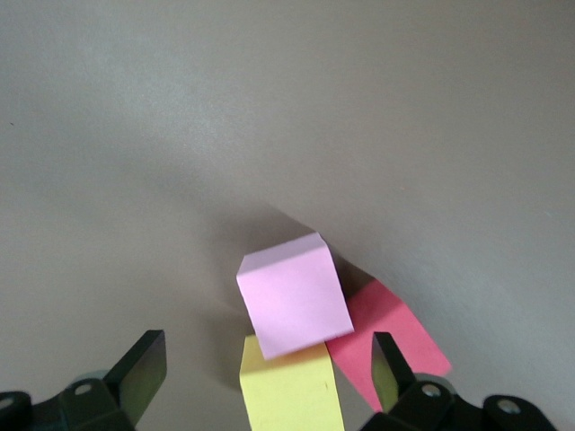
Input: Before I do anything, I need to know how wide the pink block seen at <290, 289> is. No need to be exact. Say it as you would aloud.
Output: six centimetres
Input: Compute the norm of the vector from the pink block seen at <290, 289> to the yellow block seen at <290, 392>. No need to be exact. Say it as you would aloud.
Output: seven centimetres
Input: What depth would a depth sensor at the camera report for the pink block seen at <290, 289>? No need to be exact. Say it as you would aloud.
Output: twenty-two centimetres
